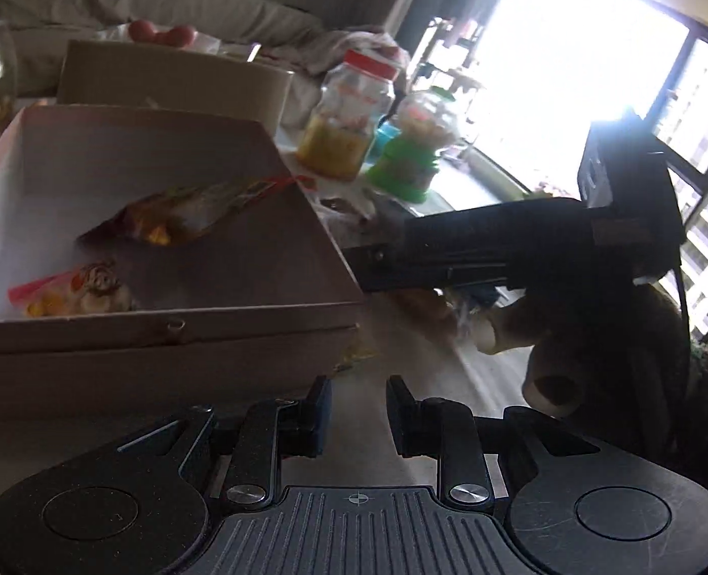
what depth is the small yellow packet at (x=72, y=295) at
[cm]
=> approx. 14.2cm
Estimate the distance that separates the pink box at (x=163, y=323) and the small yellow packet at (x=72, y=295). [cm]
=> approx. 7.8cm
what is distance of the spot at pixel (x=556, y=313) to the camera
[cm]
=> approx. 16.0cm
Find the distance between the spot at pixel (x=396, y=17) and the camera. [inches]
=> approx. 63.9in
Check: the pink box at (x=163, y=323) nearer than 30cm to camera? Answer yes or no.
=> yes
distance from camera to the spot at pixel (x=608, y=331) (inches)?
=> approx. 5.5in
